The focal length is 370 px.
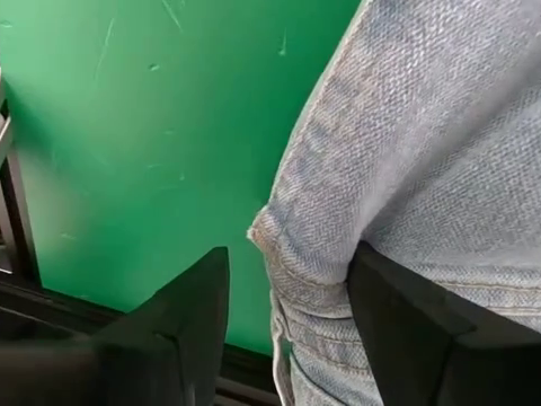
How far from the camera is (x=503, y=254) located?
10.7 cm

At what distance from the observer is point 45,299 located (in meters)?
0.161

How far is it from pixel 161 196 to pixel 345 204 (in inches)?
2.63

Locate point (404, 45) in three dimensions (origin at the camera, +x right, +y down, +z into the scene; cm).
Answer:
(2.8, -3.3, 7.8)

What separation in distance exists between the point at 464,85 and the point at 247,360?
0.461ft

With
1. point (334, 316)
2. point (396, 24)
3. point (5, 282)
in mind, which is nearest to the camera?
point (396, 24)

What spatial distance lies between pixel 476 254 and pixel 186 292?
0.084 m

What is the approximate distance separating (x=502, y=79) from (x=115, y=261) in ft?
0.474

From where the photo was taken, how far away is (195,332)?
0.204ft

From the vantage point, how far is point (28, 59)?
0.349 ft

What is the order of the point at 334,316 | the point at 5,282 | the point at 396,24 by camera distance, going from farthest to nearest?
the point at 5,282 > the point at 334,316 > the point at 396,24

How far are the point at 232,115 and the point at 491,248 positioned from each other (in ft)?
0.273

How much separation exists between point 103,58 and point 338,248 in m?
0.087

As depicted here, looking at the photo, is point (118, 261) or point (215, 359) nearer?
point (215, 359)

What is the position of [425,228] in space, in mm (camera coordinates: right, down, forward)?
(44, 7, 106)

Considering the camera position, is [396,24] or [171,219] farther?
[171,219]

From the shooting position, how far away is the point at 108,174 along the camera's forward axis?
127 mm

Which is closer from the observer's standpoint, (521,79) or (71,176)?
(521,79)

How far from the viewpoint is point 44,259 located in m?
0.157

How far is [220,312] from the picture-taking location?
0.083 m

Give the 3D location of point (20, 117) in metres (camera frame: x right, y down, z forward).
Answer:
(-0.085, -0.029, 0.118)

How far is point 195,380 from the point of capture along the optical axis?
6.3cm

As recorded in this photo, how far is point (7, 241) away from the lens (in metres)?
0.155
